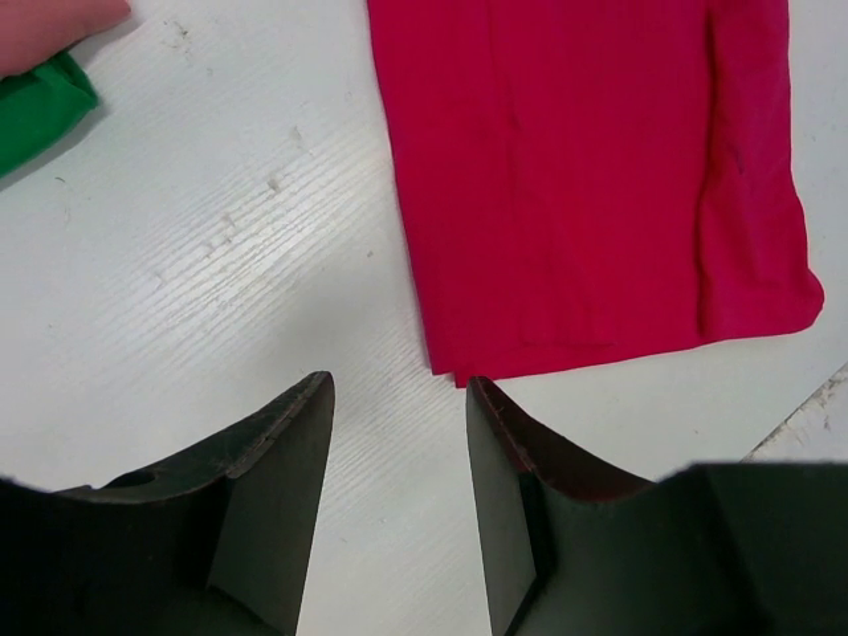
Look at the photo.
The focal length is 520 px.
How far should you strafe to line up with the green cloth at (x=45, y=100)? (Unit: cm) Tell me briefly. -> It comes to 16.3cm left.
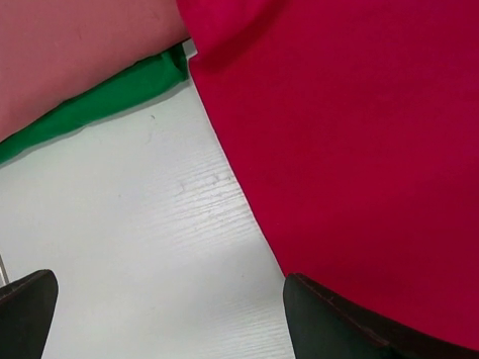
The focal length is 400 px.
How far should you strafe to line up with the green cloth at (x=153, y=76)? (Unit: cm) Tell me briefly. -> It comes to 2.0cm left.
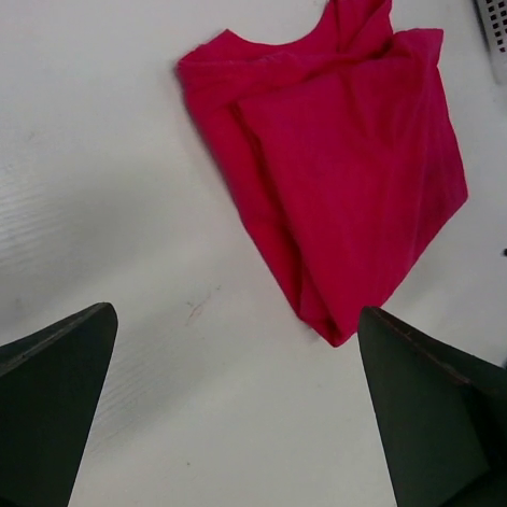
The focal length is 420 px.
How far should you strafe to line up with the crimson cloth at (x=326, y=128)? (Unit: cm) Tell me briefly. -> It comes to 6.2cm right.
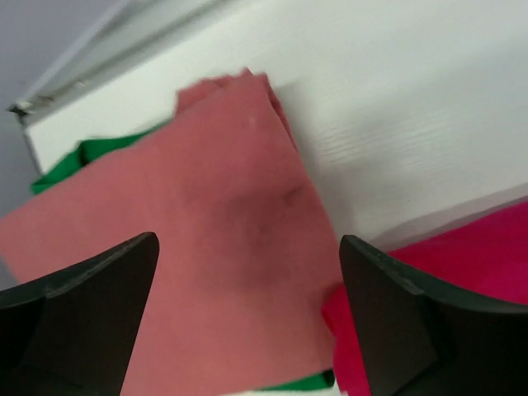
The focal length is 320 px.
How far should you strafe to line up with the green cloth at (x=91, y=148)? (Unit: cm) Tell me briefly. -> It comes to 15.4cm left.
